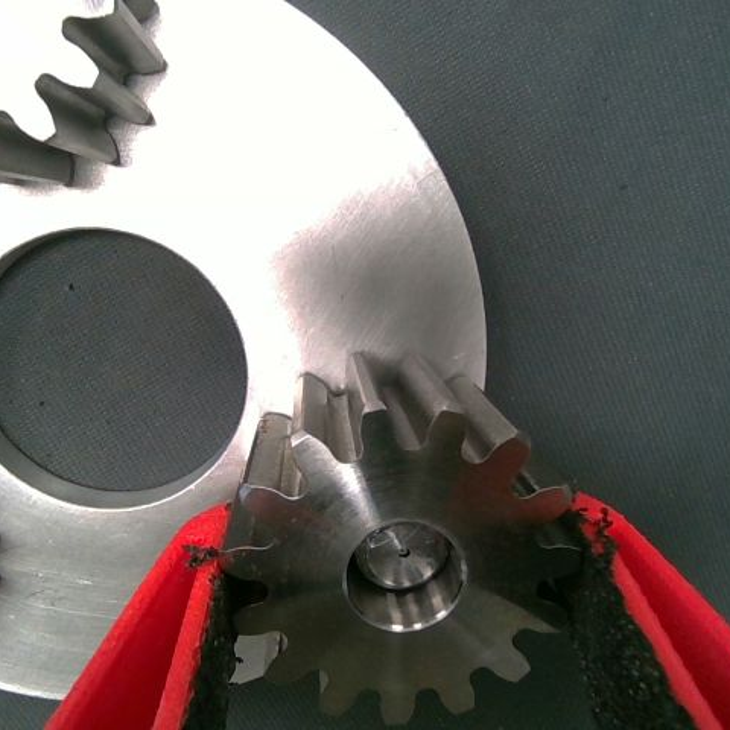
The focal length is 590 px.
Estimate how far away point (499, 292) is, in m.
0.11
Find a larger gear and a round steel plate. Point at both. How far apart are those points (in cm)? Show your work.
Larger gear: at (400, 577), depth: about 8.2 cm
Round steel plate: at (352, 257), depth: about 10.1 cm
Gap across the image: about 4.8 cm
Depth gap = 10.1 - 8.2 = 1.9 cm
Straight-line distance = sqrt(gap across the image^2 + depth gap^2) = sqrt(4.8^2 + 1.9^2) = 5.2 cm
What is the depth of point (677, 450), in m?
0.12
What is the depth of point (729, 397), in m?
0.12
